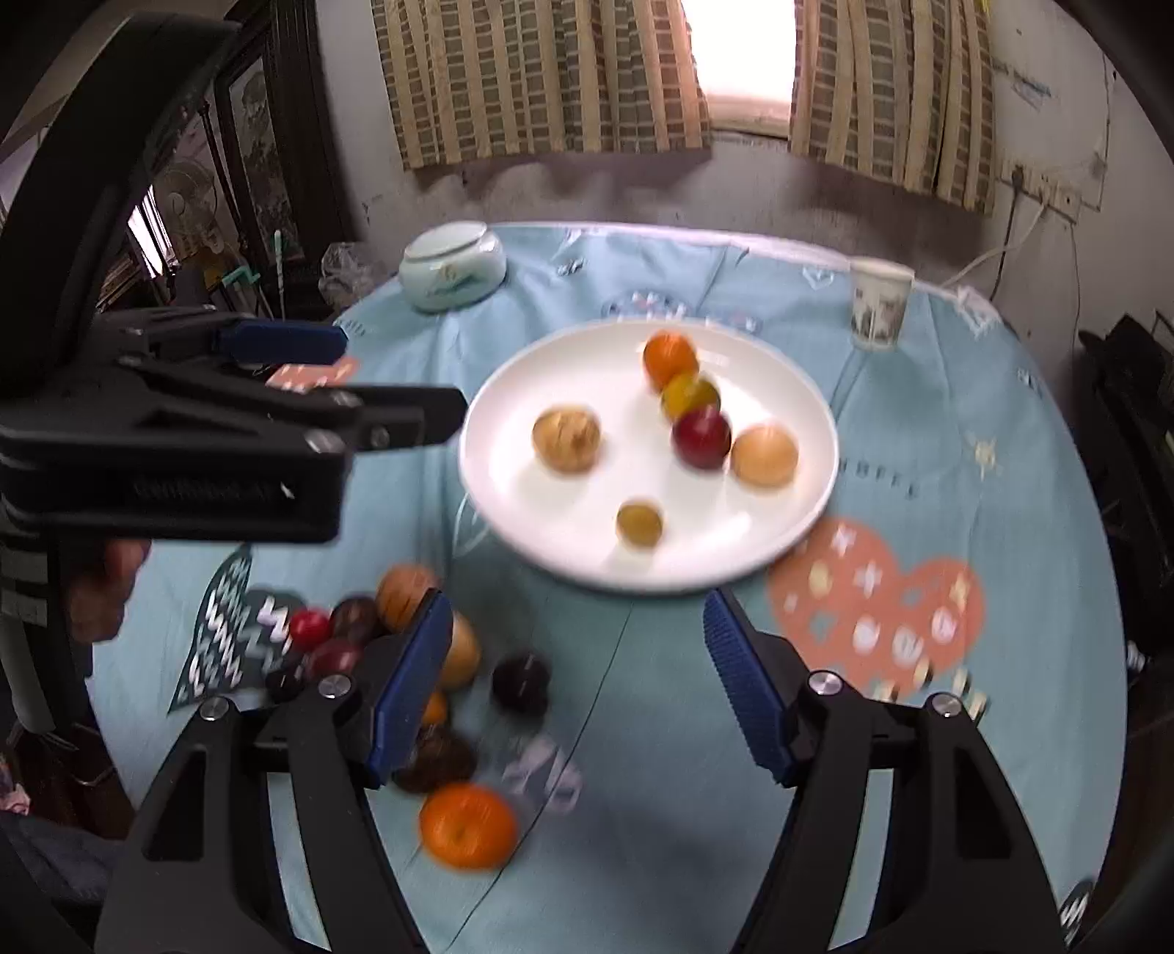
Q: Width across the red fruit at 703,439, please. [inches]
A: 1.5 inches
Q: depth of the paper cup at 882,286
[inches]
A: 12.7 inches
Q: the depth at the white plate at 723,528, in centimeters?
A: 25.9 centimeters
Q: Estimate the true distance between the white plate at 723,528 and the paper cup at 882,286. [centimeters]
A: 29.1 centimeters
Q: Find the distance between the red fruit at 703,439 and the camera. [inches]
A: 10.6 inches
